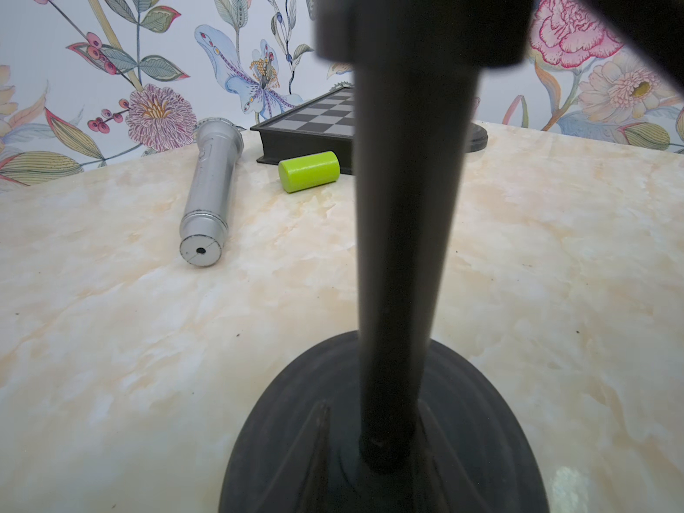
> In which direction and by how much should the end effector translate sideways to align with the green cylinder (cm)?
left: 6.2 centimeters
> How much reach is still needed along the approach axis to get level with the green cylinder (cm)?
24.1 centimeters
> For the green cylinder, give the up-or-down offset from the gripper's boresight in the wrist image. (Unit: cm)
up: 2.4 centimeters
